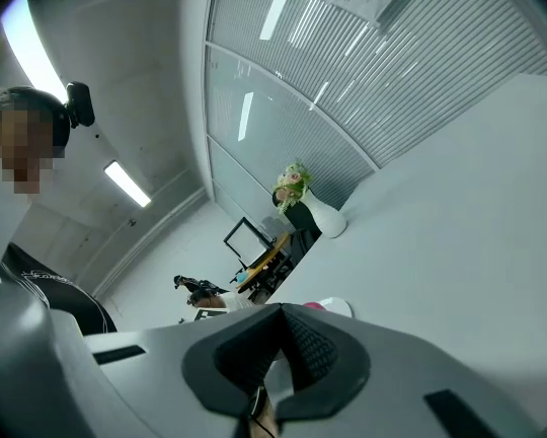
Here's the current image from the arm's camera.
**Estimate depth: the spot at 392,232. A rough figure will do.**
approximately 29 cm

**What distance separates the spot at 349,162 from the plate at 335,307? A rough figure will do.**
approximately 89 cm

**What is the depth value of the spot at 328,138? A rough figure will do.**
approximately 87 cm

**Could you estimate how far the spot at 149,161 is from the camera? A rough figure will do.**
approximately 270 cm

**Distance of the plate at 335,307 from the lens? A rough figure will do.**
approximately 25 cm

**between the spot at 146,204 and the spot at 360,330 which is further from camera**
the spot at 146,204

